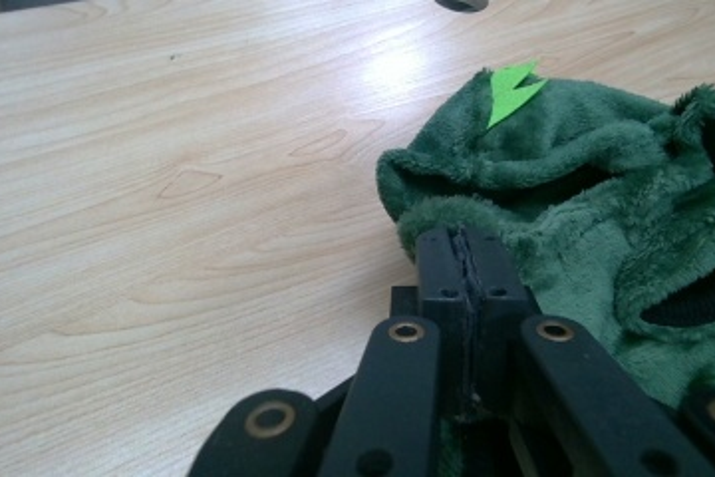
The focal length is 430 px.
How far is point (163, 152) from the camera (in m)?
0.230
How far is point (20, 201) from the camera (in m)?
0.203
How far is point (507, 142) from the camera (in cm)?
15.6
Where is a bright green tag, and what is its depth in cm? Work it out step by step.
Position in the image: (509, 92)
Edge pixels: (490, 77), (519, 106)
Apparent size = √((519 − 490)² + (106 − 77)²) = 41 px
Actual size ≈ 1.6 cm
Distance from the camera = focal length × actual size ÷ apparent size = 430 × 1.6 ÷ 41 = 16.8 cm
